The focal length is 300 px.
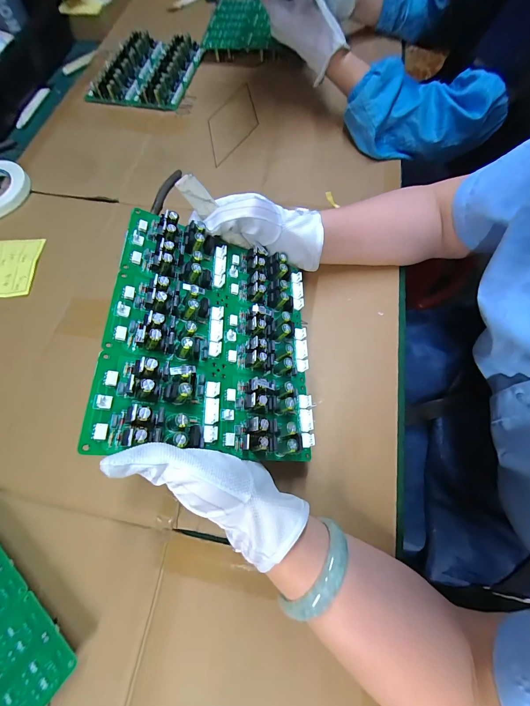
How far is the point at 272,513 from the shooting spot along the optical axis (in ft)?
0.658

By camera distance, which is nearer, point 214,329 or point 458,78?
point 214,329

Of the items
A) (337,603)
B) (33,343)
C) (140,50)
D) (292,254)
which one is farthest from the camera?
(140,50)

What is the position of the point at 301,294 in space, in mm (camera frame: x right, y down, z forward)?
(39, -63, 320)

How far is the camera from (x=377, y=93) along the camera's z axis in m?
0.421

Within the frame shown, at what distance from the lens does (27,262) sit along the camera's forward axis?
0.399m

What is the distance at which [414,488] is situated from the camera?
41.1 centimetres

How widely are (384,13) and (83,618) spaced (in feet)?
3.427

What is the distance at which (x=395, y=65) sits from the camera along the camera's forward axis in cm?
42.5

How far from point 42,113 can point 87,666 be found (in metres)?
0.837

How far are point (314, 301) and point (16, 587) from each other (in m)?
0.391

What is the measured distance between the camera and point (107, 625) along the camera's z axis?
0.254 m

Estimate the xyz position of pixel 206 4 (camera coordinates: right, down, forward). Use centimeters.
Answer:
(-13.4, -79.1, 67.4)

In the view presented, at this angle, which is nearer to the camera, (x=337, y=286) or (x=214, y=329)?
(x=214, y=329)

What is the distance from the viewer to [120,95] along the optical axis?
0.531 m

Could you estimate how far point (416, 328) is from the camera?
47.6cm

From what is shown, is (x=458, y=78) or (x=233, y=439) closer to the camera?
(x=233, y=439)

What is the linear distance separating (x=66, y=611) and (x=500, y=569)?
47.4 cm

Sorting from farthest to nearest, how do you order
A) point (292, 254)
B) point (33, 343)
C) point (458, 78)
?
point (458, 78) > point (33, 343) > point (292, 254)

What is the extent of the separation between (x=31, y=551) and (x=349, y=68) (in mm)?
726

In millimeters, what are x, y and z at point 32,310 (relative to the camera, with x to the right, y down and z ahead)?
(-291, -54, 372)

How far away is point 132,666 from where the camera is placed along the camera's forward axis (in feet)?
0.808

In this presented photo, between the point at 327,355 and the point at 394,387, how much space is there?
7.9 centimetres
